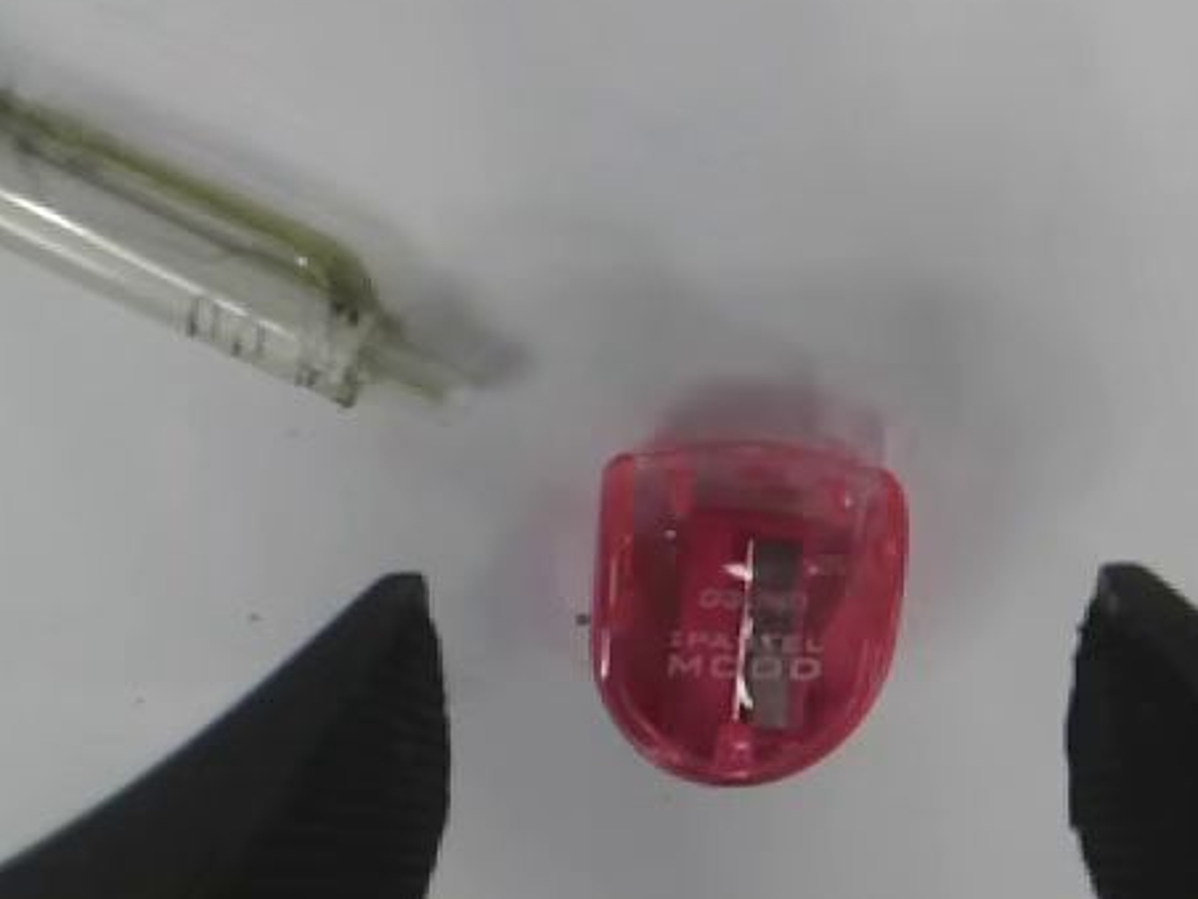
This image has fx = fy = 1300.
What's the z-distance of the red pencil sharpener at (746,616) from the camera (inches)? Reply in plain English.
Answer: The depth is 6.0 in.
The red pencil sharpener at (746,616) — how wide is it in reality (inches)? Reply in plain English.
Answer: 1.4 in, roughly.
